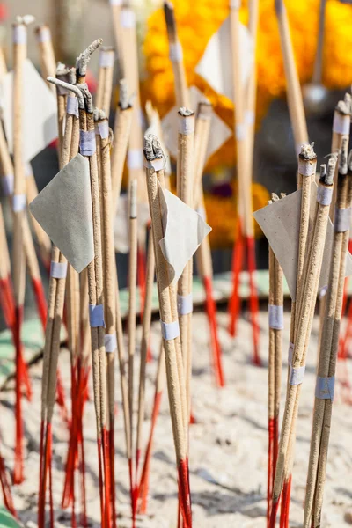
**Estimate how far the wooden incense stick at pixel (168, 326) lies from the bundle of incense sticks at pixel (304, 309) in the physical scene.**
3.2 inches.

**Estimate which is larger: the paper label wrapped on stick at pixel (69, 212) or the burning incense tip at pixel (86, 56).**
The paper label wrapped on stick.

**gripper aperture needed for the paper label wrapped on stick at pixel (69, 212)?**
1.4 inches.

**Need depth of the paper label wrapped on stick at pixel (69, 212) from the camera.**
22.9 inches.

**How far away does the bundle of incense sticks at pixel (304, 309) sit from the point where this was shot?**
22.3 inches.

**What's the wooden incense stick at pixel (168, 326)'s width?**
0.3 inches.

